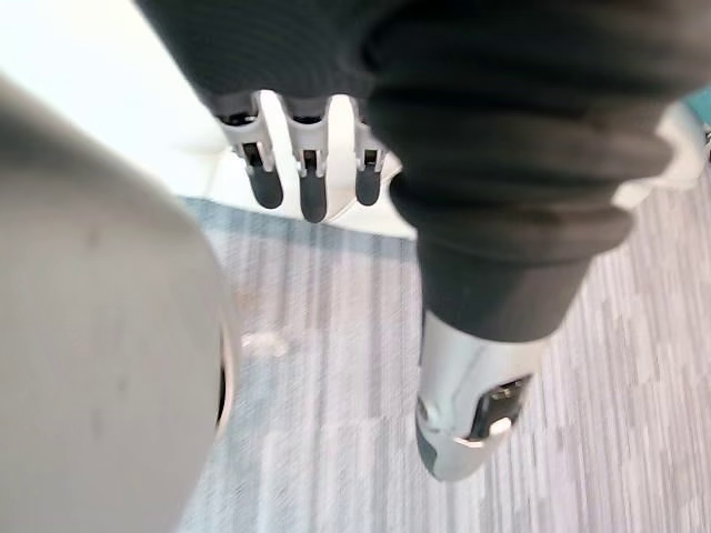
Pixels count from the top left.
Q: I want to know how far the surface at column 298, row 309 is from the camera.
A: Roughly 0.640 m
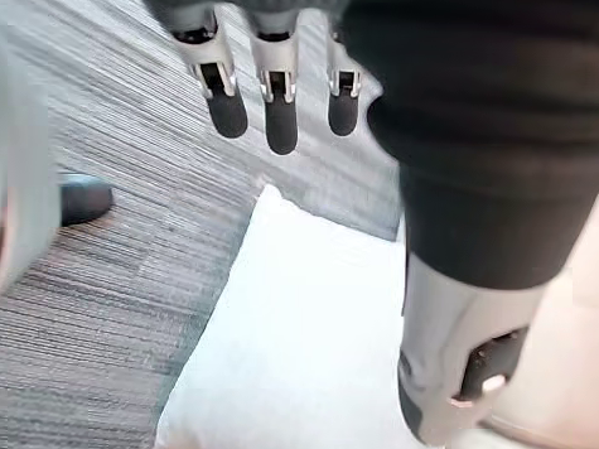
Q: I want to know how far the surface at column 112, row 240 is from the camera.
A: Roughly 0.573 m
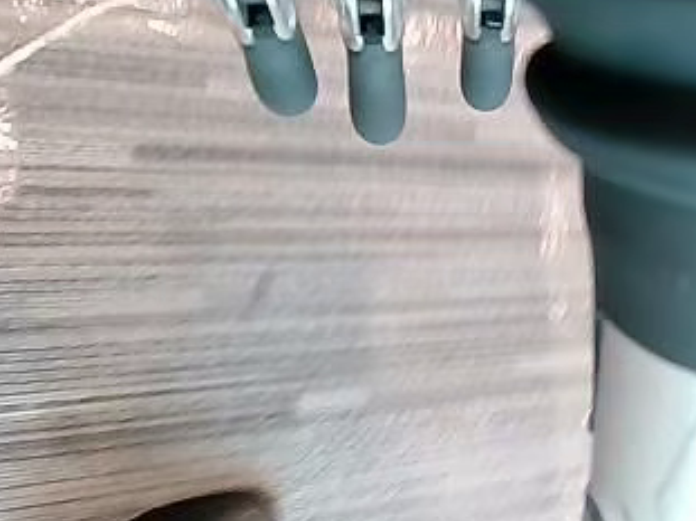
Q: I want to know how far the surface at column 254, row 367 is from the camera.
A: Roughly 0.597 m
